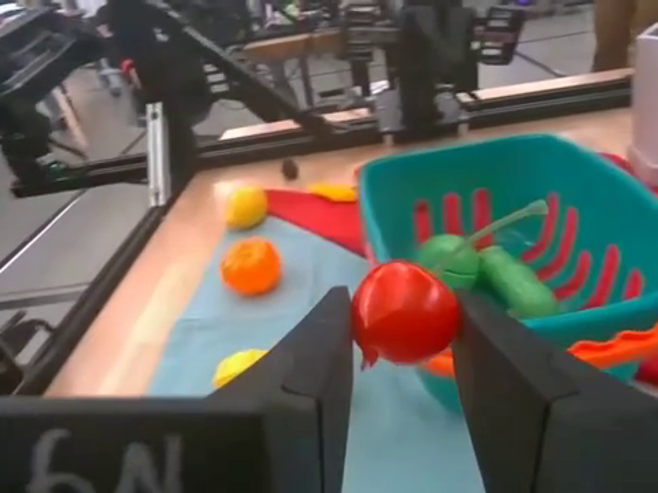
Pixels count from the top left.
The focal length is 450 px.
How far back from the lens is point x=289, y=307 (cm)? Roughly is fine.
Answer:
38 cm
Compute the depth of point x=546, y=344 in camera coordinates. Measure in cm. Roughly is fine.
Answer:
8 cm
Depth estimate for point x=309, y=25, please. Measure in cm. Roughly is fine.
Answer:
185 cm
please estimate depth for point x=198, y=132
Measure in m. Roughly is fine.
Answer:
0.73 m
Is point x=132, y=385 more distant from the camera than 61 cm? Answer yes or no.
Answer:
no
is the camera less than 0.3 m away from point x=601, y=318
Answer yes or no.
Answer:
yes
